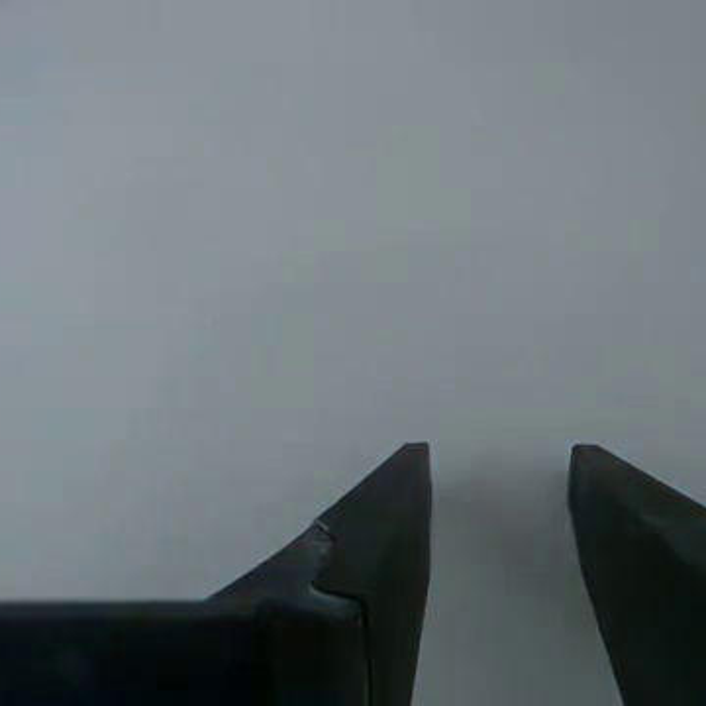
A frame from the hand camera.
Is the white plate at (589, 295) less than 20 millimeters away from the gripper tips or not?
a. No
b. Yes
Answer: a.
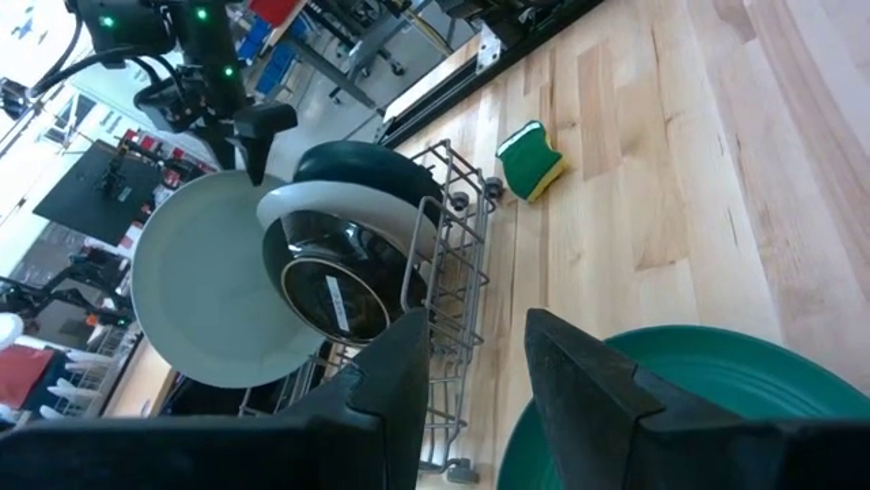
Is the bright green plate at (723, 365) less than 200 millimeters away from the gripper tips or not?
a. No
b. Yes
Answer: a.
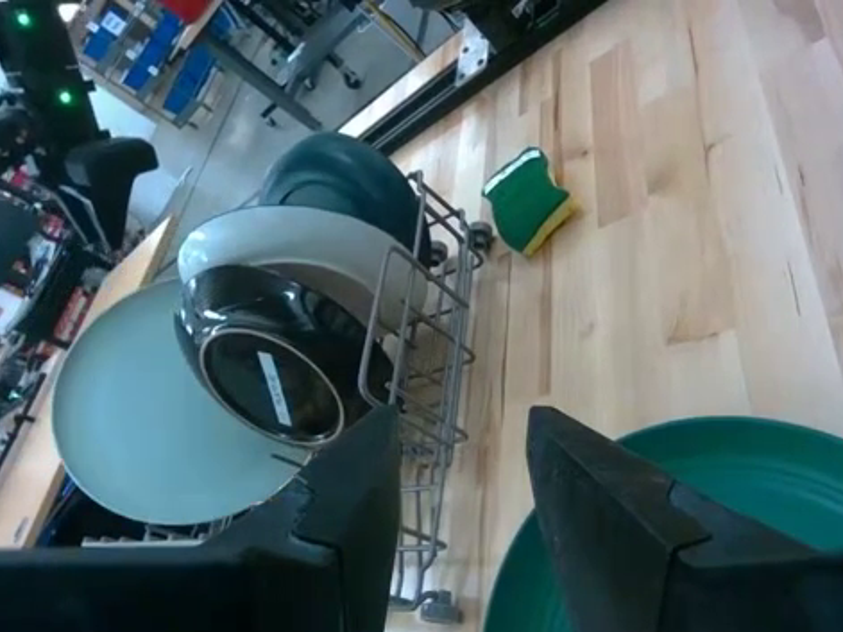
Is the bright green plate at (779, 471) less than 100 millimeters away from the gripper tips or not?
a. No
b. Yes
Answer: a.
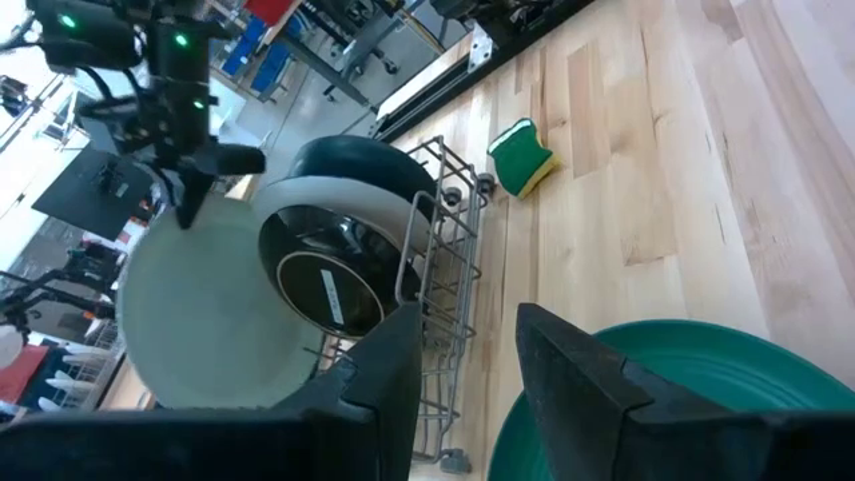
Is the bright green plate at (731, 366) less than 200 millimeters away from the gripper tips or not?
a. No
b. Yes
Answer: a.
